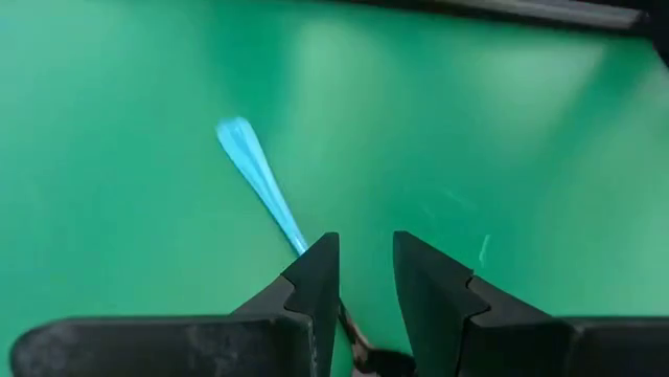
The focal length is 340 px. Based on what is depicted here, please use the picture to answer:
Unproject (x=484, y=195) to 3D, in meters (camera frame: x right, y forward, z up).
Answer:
(0.083, 0.190, -0.002)

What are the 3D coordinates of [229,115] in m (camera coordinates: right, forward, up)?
(-0.065, 0.203, 0.045)

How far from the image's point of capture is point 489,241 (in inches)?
6.92

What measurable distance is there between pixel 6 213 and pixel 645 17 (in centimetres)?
47.1

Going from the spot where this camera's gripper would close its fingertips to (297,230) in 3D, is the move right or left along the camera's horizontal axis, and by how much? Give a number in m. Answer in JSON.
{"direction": "left", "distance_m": 0.030}

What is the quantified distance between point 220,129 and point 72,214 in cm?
8.4

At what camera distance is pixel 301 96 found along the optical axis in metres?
0.216

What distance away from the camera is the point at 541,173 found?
0.203 meters

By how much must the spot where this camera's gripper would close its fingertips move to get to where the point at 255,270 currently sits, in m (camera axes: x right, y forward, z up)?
(-0.048, 0.046, -0.017)

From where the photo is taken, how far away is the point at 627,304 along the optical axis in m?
0.163

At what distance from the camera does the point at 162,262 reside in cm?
15.4

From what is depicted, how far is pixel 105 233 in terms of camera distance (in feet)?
0.519

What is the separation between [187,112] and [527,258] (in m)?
0.206

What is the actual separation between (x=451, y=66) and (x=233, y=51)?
156mm

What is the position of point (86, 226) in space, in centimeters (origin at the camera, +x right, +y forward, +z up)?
(-11.9, 15.9, -1.7)

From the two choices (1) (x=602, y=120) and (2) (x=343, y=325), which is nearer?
(2) (x=343, y=325)

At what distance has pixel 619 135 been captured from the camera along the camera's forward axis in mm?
226

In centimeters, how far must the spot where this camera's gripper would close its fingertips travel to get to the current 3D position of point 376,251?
5.8

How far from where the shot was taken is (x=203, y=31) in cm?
24.2

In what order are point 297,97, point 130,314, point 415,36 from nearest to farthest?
point 130,314, point 297,97, point 415,36

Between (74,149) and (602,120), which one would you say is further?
(602,120)

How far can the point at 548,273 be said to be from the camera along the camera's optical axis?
0.168 metres

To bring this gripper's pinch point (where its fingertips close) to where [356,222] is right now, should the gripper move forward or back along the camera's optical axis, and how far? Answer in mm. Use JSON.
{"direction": "forward", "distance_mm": 64}

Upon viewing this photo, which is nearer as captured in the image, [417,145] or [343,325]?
[343,325]

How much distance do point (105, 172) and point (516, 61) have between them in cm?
28.6

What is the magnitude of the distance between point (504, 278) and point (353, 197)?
85 mm

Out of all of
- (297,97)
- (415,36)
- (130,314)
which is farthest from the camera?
(415,36)
